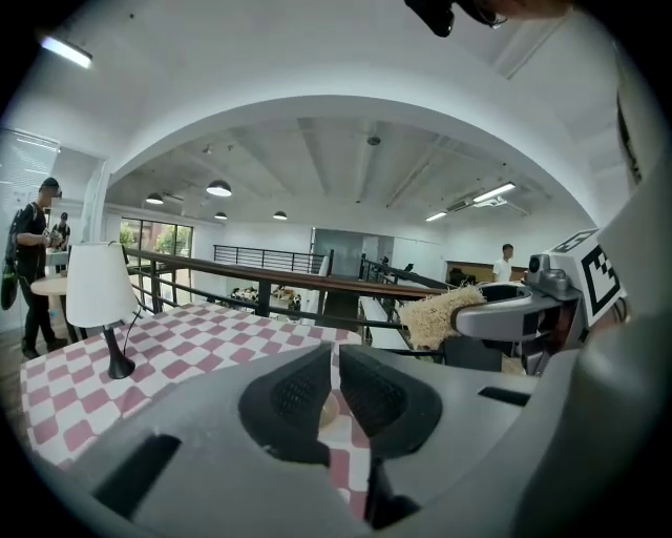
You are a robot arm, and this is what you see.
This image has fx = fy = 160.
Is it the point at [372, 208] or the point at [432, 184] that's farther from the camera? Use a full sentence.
Seen from the camera, of the point at [372, 208] and the point at [432, 184] the further one is the point at [372, 208].
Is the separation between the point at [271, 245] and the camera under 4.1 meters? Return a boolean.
False
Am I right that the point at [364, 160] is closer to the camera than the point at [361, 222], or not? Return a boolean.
True
